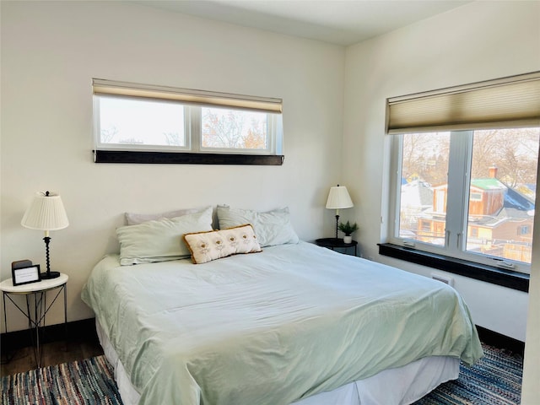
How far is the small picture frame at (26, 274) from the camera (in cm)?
260.4
